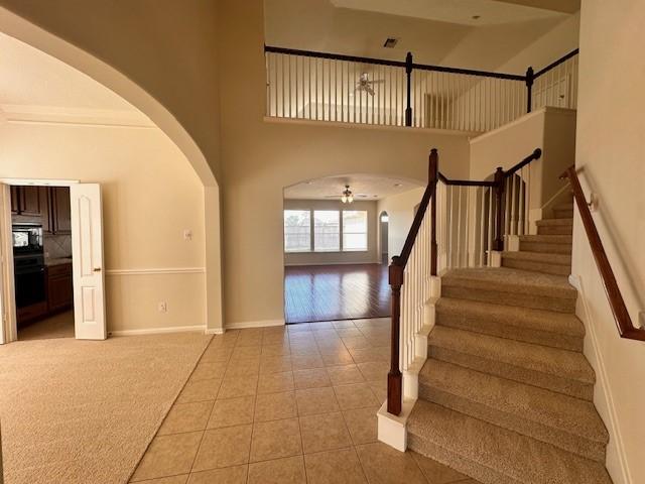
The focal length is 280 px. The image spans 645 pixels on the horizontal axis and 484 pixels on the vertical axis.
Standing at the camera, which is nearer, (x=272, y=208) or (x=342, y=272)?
(x=272, y=208)

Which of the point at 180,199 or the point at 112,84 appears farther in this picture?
the point at 180,199

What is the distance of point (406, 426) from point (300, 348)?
5.99 feet

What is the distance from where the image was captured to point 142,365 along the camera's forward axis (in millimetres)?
3061

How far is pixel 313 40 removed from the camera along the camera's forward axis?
536cm

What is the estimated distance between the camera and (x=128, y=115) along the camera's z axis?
3721 millimetres

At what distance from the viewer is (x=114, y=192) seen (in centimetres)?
388

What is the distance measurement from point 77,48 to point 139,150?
302 centimetres

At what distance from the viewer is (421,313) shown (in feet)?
7.98

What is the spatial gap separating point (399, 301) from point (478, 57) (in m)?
6.49

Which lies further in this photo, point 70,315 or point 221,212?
point 70,315

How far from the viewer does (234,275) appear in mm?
4199

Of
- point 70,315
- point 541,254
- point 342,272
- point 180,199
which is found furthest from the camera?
point 342,272

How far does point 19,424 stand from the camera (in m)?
2.15

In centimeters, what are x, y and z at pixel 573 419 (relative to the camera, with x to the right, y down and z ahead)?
(147, 104, 162)

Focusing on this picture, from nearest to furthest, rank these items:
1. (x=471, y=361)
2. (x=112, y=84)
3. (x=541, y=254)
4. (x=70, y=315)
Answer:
1. (x=112, y=84)
2. (x=471, y=361)
3. (x=541, y=254)
4. (x=70, y=315)

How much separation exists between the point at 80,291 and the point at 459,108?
7.41 metres

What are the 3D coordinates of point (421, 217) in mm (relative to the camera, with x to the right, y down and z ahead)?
(836, -208, 2336)

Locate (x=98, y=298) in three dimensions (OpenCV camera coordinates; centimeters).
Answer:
(-305, 78, 378)

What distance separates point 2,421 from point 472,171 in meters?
6.31

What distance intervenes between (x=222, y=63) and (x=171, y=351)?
156 inches

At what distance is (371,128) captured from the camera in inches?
175

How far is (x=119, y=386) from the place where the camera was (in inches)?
104
